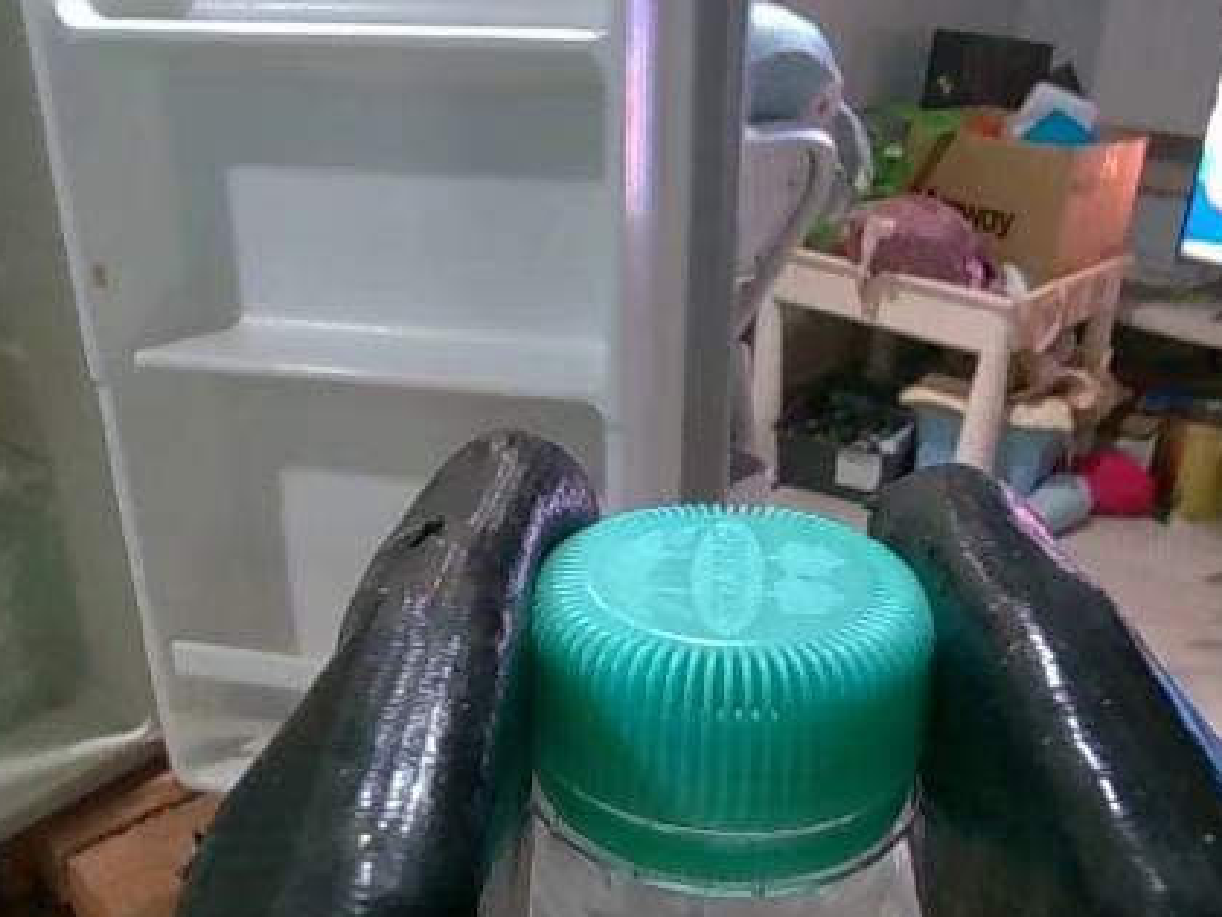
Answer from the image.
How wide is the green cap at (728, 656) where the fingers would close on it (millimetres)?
27
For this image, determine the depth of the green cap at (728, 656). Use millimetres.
75
